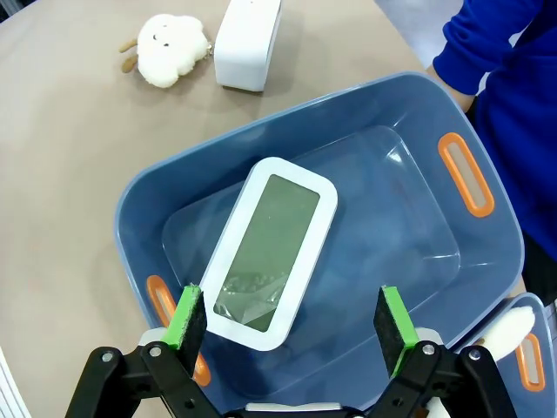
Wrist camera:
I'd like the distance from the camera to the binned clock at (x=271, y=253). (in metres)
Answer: about 0.22 m
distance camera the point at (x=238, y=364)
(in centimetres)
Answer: about 25 cm
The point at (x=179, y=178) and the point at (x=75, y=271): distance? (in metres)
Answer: about 0.15 m
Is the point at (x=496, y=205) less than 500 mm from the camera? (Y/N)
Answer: Y
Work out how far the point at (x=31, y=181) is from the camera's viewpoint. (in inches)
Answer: about 10 in
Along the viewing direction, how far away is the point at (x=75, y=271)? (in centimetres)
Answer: about 26 cm
